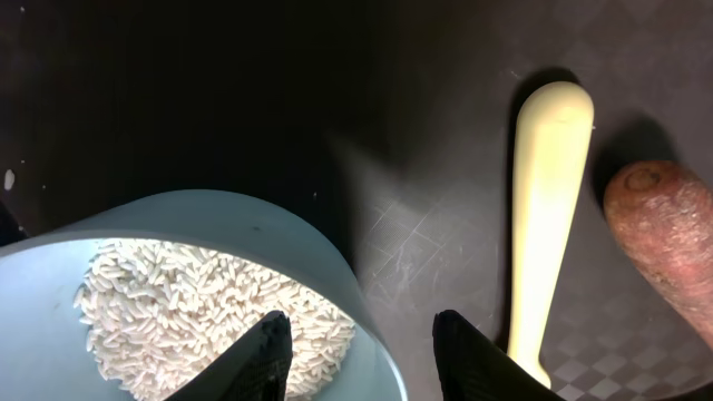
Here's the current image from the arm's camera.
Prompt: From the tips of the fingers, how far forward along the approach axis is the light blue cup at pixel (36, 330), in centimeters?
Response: 0.6 cm

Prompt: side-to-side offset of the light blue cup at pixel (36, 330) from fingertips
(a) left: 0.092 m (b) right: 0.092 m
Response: (a) left: 0.092 m

